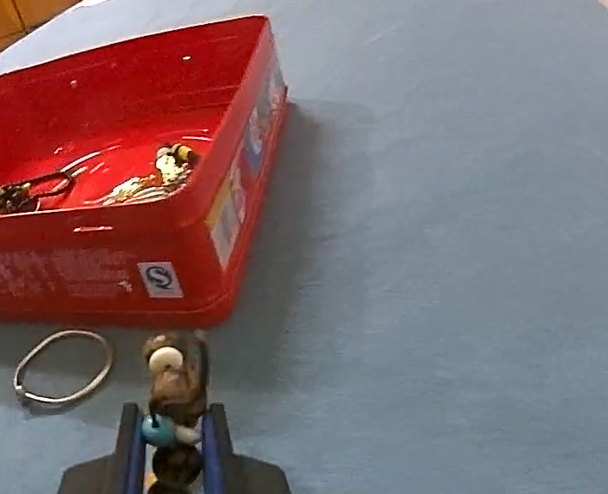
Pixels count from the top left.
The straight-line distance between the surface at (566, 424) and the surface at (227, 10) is 24.8 inches.
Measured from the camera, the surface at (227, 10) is 25.3 inches away.
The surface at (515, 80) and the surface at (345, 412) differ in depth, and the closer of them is the surface at (345, 412).
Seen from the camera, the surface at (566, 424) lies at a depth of 6.6 inches.
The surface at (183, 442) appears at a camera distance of 4.1 inches.
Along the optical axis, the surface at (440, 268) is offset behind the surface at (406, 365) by 1.5 inches.
